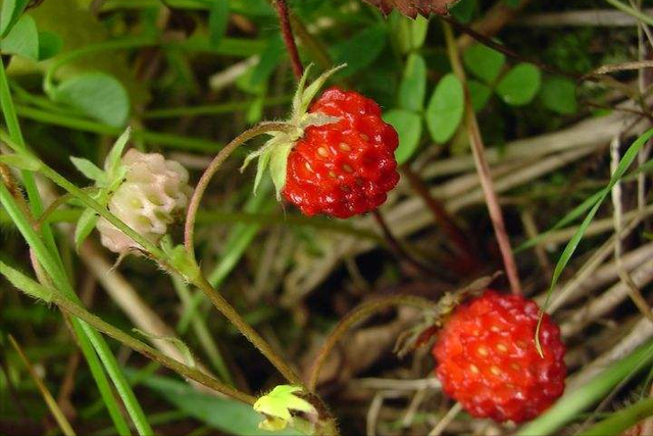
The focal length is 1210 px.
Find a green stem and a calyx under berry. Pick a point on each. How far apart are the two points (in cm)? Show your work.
Green stem: at (212, 172), depth ≈ 12.0 cm
Calyx under berry: at (291, 134), depth ≈ 12.5 cm
Gap across the image ≈ 0.9 cm
Depth gap = 12.5 - 12.0 = 0.5 cm
Total distance = √(gap across the image² + depth gap²) = √(0.9² + 0.5²) = 1.0 cm
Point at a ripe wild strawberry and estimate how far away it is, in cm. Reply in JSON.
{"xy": [333, 153], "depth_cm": 12.4}
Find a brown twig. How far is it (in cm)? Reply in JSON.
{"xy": [484, 167], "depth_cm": 15.4}
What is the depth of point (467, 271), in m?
0.178
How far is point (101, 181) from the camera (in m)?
0.129
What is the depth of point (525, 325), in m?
0.136
